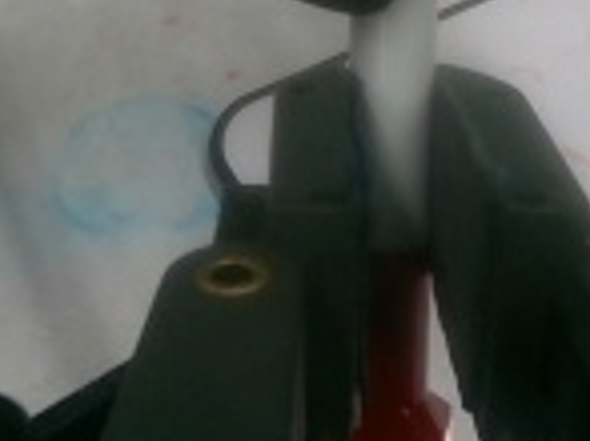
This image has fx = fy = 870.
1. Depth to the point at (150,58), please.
0.240 metres.
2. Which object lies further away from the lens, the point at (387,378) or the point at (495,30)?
The point at (495,30).
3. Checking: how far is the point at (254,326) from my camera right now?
0.067 metres.
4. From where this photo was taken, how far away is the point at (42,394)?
0.187 metres.
